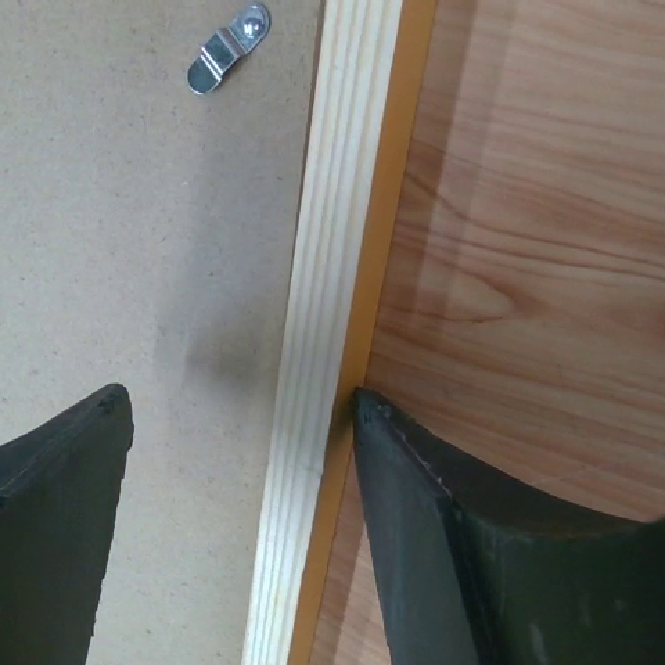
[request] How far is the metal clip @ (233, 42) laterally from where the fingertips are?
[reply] Left by 0.1 cm
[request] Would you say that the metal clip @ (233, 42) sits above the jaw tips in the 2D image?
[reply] Yes
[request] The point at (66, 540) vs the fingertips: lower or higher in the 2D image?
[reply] Lower
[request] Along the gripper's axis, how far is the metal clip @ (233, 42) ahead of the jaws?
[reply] 4.8 cm
